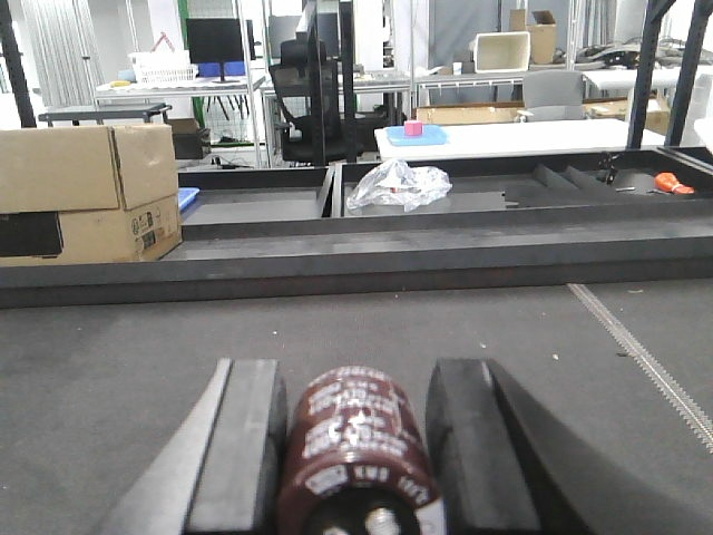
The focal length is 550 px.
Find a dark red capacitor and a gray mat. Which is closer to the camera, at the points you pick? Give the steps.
Dark red capacitor: pixel (354, 447), depth ~ 9.2 cm
Gray mat: pixel (113, 336), depth ~ 84.1 cm
Depths: 9.2 < 84.1
Closer: dark red capacitor
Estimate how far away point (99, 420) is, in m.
0.663
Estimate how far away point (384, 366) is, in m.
0.733
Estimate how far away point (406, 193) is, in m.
1.594
